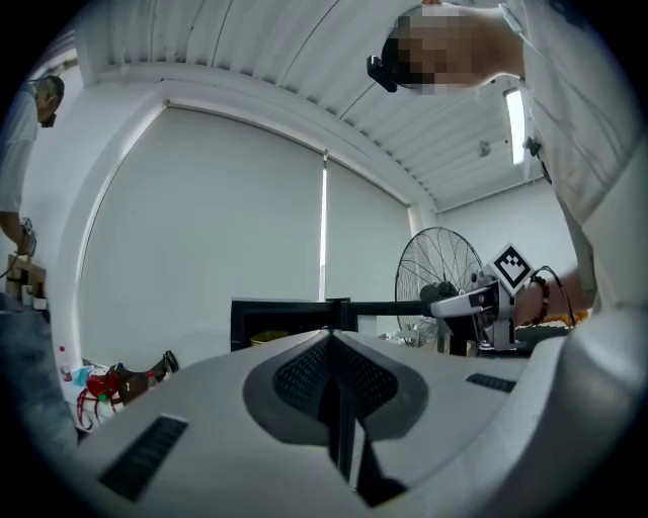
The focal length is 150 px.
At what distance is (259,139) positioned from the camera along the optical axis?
113.9 centimetres

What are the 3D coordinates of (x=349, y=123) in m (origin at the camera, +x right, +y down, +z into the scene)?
(0.284, -1.572, 1.443)

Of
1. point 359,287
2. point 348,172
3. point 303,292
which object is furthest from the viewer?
point 348,172

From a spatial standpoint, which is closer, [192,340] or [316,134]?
[192,340]

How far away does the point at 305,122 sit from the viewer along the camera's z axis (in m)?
1.238

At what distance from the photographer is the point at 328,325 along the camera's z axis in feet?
1.791

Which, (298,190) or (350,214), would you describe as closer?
(298,190)

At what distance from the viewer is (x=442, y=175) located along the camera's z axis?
2.016 metres

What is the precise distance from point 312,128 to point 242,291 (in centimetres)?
164.9

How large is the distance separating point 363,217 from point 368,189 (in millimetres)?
464

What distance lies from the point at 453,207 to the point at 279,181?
10.701 ft

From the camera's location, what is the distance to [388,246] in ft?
6.108

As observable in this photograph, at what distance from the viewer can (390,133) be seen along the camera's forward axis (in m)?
1.503

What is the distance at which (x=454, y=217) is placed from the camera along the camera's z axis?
8.406 ft

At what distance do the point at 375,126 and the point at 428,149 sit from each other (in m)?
0.856

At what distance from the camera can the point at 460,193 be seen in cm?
234.3

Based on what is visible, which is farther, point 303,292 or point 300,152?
point 300,152

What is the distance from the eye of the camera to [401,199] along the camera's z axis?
2.294 m

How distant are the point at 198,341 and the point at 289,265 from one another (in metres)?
0.774

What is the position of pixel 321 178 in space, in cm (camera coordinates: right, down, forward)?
(-4.2, -80.8, 145.5)

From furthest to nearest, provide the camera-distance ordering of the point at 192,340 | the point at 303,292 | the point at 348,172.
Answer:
the point at 348,172, the point at 303,292, the point at 192,340

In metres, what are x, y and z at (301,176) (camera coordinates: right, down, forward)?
(-0.228, -0.758, 1.319)

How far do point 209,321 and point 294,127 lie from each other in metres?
1.799
